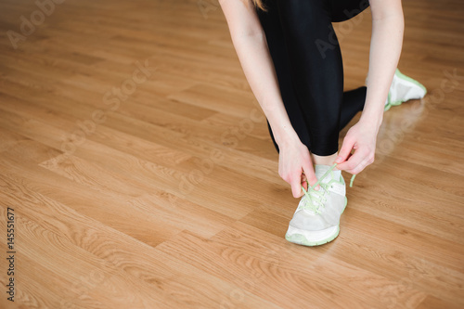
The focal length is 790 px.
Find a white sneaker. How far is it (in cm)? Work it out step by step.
Location: (319, 210)
Edges: (303, 244), (335, 164)
Apparent size = √((335 − 303)² + (244 − 164)²) = 86 px
True size ≈ 16.5 cm
Depth = focal length × true size ÷ apparent size = 790 × 16.5 ÷ 86 = 151.6 cm
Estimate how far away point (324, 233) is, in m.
1.50
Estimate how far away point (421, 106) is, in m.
2.03
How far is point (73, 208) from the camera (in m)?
1.66
